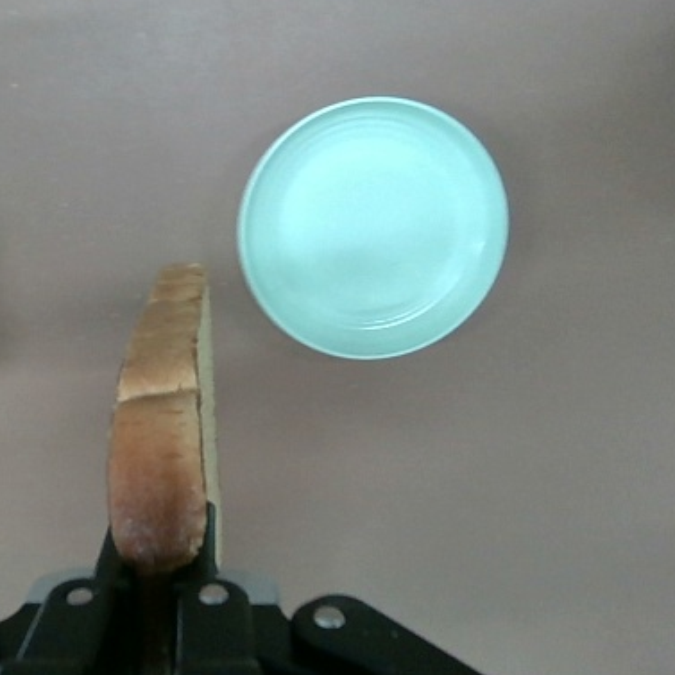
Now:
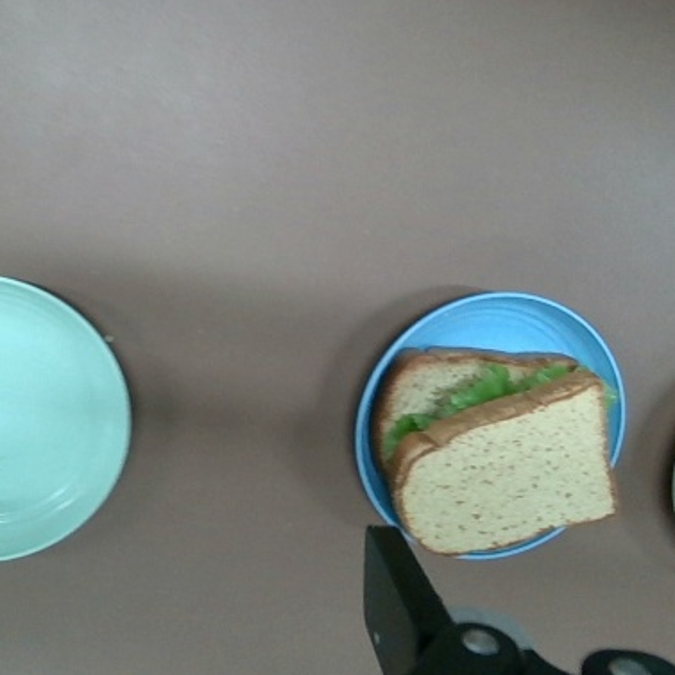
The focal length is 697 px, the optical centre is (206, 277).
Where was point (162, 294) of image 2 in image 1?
[485, 70]
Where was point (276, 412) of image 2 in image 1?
[623, 138]
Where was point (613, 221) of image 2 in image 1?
out of view
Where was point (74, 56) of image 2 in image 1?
out of view
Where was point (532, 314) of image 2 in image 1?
out of view
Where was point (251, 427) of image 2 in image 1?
[604, 159]
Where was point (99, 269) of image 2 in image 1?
[424, 69]
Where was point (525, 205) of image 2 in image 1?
out of view
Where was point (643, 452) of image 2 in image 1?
out of view
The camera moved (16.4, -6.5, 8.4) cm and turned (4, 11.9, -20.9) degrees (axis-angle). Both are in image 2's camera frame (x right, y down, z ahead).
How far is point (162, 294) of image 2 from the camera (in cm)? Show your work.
In image 1: (485, 70)
Lens distortion: small
Corrected for the turn = (485, 70) rotated by (-4, -11.9, 20.9) degrees = (370, 211)
Shift in x = 370 - 162 = 208 px
Pixels from centre = 370 - 206 = 164 px
Depth = (focal length × move right - pixels from centre × move ahead) / shift = (697 × 16.4 - 164 × 8.4) / 208 = (11430.8 - 1377.6) / 208 = 10053.2 / 208 = 48.3 cm
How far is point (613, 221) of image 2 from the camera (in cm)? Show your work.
In image 1: out of view, so can't triangulate
Depth by eye ≈ 49.5 cm
